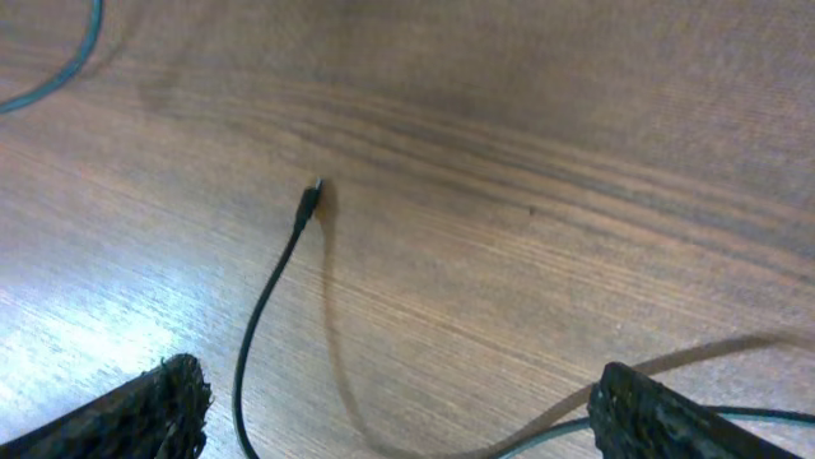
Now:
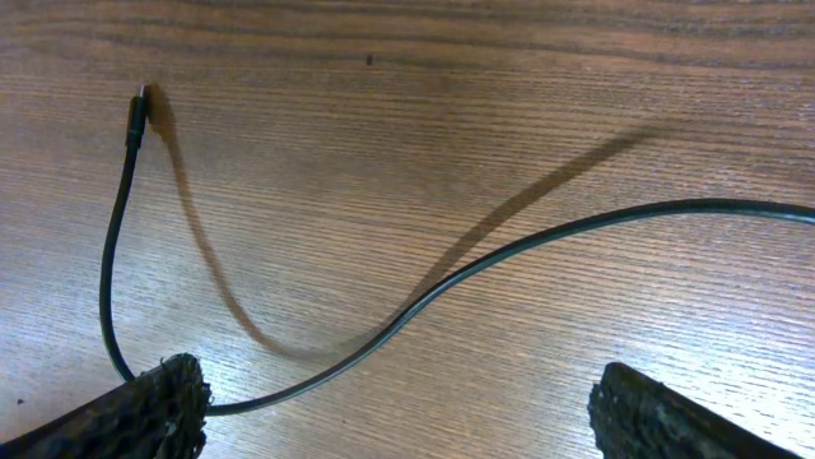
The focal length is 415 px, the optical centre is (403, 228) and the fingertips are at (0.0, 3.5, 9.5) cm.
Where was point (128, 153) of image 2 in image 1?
[294, 233]
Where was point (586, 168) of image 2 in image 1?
[720, 355]
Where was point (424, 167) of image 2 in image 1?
[564, 314]
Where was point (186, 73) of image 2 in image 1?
[361, 179]
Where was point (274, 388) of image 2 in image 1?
out of view
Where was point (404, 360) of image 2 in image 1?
out of view
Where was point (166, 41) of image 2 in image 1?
[350, 149]
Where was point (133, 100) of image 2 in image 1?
[307, 189]
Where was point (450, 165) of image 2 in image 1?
[589, 318]
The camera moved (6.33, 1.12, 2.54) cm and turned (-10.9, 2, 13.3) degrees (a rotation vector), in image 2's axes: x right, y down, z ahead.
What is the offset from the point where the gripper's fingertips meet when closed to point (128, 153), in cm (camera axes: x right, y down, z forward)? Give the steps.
Match in image 1: (294, 233)
Lens distortion: small
Corrected for the turn = (294, 233) rotated by (10.9, -2, -13.3) degrees = (272, 181)
Shift in x = 272 - 128 = 144 px
Pixels from centre = 272 - 403 = -131 px
Depth = (focal length * move right - pixels from centre * move ahead) / shift = (415 * 6.33 - (-131) * 2.54) / 144 = (2626.95 - (-332.74)) / 144 = 2959.69 / 144 = 20.6 cm
Right of the camera: about -13.8 cm
Down from the camera: about -3.7 cm
From the fingertips = (right, down, depth) - fingertips = (-13.8, -3.7, 20.6) - (0.0, 3.5, 9.5) = (-13.8, -7.2, 11.1) cm
Between the fingers? no
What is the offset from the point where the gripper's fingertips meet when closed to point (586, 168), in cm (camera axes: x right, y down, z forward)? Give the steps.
Match in image 1: (720, 355)
Lens distortion: small
Corrected for the turn = (720, 355) rotated by (10.9, -2, -13.3) degrees = (702, 201)
Shift in x = 702 - 586 = 116 px
Pixels from centre = 702 - 403 = 299 px
Depth = (focal length * move right - pixels from centre * move ahead) / shift = (415 * 6.33 - 299 * 2.54) / 116 = (2626.95 - 759.46) / 116 = 1867.49 / 116 = 16.1 cm
Right of the camera = (x - centre x) * depth / focal length = (586 - 403) * 16.1 / 415 = 7.1 cm
Down from the camera = (y - centre y) * depth / focal length = (168 - 228) * 16.1 / 415 = -2.3 cm
From the fingertips = (right, down, depth) - fingertips = (7.1, -2.3, 16.1) - (0.0, 3.5, 9.5) = (7.1, -5.8, 6.6) cm
Between the fingers? no
